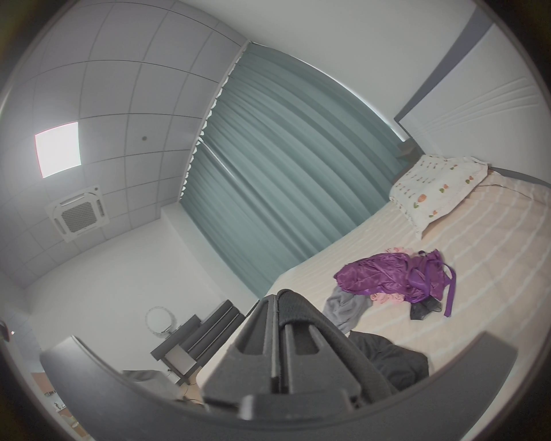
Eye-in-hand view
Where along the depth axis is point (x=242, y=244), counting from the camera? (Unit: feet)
~8.1 ft.
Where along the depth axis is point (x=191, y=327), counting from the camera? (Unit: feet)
~6.1 ft.
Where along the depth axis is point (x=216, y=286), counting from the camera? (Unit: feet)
~8.5 ft.
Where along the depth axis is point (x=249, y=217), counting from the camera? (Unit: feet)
~7.1 ft.
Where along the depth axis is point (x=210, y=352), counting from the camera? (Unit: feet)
~5.8 ft.
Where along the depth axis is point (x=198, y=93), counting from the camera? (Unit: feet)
~4.9 ft.
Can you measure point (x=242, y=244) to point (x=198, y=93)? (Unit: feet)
~7.9 ft.
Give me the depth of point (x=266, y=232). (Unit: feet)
~7.0 ft.
